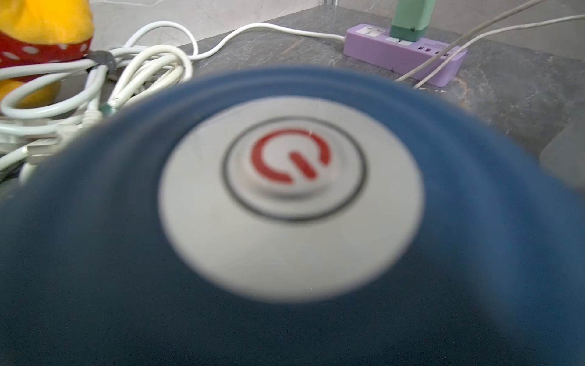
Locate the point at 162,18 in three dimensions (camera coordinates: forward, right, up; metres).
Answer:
(0.380, -0.241, 0.272)

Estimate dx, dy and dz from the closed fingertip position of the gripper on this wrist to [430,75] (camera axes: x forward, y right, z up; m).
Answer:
(0.170, 0.179, 0.171)

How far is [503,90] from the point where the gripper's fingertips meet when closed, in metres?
0.34

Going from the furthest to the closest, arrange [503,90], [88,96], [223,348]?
[503,90] > [88,96] > [223,348]

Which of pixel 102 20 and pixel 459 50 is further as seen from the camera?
pixel 102 20

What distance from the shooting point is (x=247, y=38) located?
0.38m

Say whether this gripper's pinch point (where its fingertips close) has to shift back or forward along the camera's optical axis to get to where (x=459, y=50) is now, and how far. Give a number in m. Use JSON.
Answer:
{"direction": "forward", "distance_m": 0.163}

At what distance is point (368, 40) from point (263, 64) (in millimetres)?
156

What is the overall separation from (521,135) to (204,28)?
522mm

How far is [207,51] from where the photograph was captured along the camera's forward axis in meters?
0.35

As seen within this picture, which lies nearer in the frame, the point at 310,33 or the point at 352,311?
the point at 352,311

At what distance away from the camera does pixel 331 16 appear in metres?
0.46

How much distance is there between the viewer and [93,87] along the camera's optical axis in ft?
0.65

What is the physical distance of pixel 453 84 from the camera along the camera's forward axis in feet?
0.86

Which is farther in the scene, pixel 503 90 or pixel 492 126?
pixel 503 90

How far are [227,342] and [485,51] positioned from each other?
1.573ft

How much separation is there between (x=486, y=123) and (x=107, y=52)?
0.40 metres

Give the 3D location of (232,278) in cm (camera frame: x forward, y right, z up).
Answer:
(8.6, -2.5, -4.1)

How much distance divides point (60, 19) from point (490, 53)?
54.0 cm

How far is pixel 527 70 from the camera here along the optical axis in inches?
11.09

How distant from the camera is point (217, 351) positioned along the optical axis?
61 millimetres

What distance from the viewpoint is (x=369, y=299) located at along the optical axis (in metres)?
0.08

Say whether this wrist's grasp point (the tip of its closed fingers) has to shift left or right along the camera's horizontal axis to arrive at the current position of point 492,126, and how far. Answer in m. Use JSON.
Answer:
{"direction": "right", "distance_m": 0.207}

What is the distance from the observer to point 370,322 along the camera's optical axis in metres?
0.07

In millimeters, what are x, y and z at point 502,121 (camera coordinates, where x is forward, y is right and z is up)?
(214, 221, 52)

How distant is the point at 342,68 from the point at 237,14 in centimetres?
31.7

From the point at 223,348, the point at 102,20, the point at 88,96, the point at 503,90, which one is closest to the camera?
the point at 223,348
